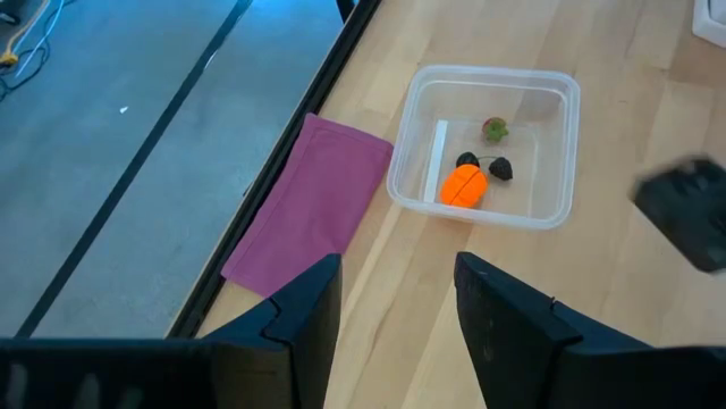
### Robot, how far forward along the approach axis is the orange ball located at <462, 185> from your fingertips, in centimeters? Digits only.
25.8

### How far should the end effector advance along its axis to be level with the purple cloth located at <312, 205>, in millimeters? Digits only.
312

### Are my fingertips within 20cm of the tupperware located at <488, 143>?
no

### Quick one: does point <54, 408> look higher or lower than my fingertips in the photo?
lower

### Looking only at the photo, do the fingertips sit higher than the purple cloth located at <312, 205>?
no

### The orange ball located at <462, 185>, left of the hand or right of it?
right

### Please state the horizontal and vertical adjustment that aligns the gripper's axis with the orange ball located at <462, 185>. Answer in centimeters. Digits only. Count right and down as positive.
8.5, 5.0

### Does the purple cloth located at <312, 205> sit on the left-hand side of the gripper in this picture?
yes

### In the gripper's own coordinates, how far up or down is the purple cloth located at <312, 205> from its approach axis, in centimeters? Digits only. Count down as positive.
8.9

